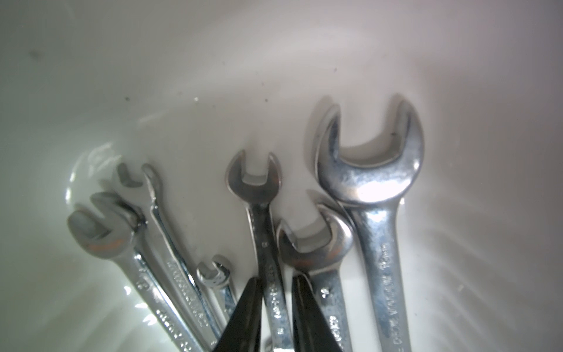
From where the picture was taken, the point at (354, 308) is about 9 cm away.
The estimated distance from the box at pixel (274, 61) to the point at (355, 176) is 4 cm.
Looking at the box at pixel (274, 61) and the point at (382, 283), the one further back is the point at (382, 283).
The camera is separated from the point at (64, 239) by 8 cm.
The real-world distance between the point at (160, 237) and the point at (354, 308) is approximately 9 cm.
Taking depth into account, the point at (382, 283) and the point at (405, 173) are 4 cm apart.
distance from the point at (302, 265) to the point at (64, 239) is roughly 10 cm
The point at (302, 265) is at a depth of 8 cm.
